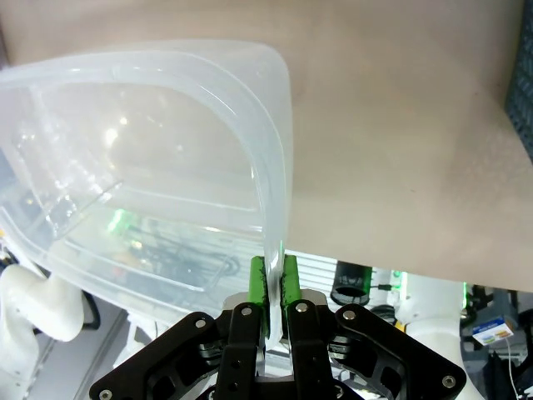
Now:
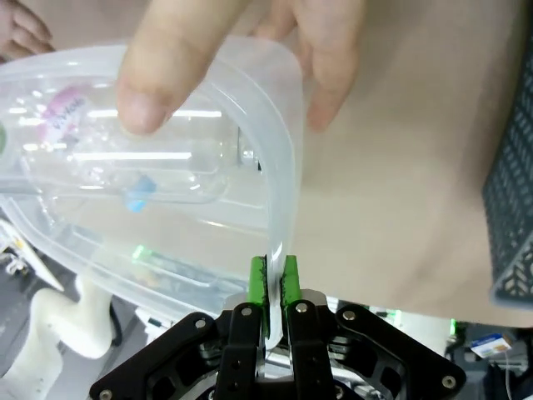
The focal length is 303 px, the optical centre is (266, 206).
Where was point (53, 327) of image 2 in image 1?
[22, 311]
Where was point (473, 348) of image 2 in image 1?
[474, 335]
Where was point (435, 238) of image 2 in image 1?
[454, 169]
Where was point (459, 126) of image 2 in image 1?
[471, 20]
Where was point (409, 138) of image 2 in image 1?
[417, 33]
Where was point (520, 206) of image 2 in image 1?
out of view
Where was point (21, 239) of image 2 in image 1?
[3, 230]
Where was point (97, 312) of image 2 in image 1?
[68, 291]
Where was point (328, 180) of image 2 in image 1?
[324, 91]
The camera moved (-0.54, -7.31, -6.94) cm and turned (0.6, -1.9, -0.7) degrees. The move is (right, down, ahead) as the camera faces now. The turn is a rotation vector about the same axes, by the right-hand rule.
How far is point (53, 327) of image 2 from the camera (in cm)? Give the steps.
Match in image 1: (22, 311)
Lens distortion: too large to triangulate
Depth ≈ 57.9 cm
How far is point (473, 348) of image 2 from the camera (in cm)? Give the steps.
Match in image 1: (474, 335)
Lens distortion: too large to triangulate
Depth ≈ 123.2 cm
